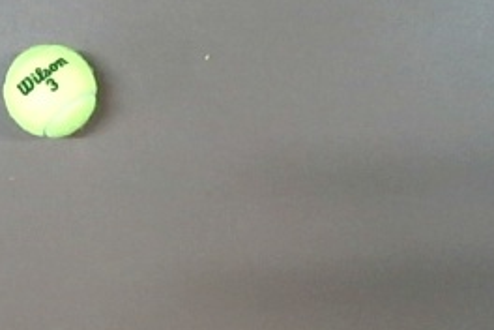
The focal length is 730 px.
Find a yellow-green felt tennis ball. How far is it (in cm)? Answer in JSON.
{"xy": [51, 90], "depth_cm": 51.5}
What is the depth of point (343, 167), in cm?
58.2
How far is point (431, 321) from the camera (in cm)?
60.4
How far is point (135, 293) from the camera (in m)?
0.60
